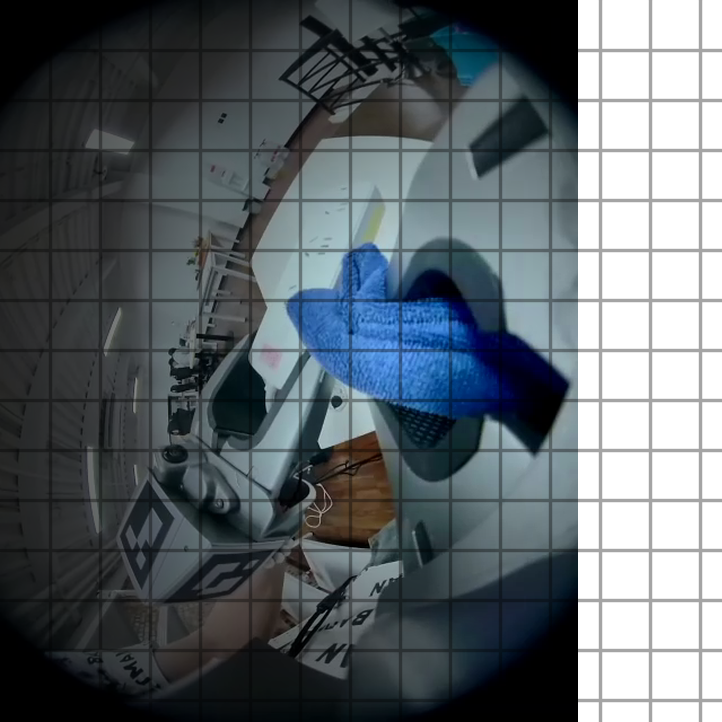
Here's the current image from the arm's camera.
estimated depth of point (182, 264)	3.2 m.
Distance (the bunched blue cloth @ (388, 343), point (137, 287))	4.9 m.
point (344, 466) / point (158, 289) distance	4.8 m.
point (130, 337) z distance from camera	3.9 m.
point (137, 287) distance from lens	3.0 m.
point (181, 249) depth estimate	2.9 m.
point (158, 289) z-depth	3.3 m.
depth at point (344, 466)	1.2 m.
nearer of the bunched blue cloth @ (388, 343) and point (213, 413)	The bunched blue cloth @ (388, 343).
